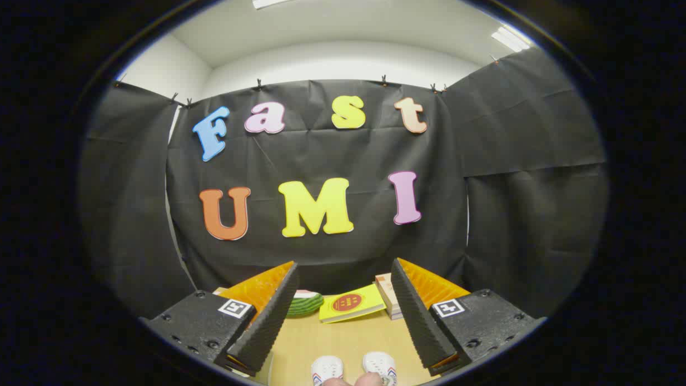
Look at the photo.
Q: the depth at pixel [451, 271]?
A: 35.1 in
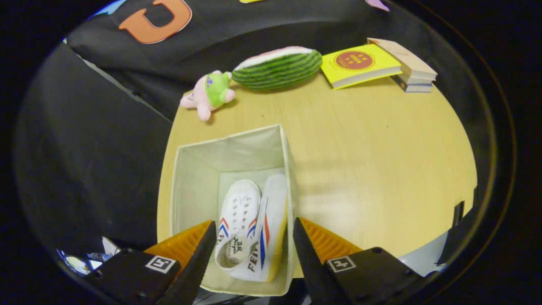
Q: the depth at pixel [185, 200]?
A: 8.4 in
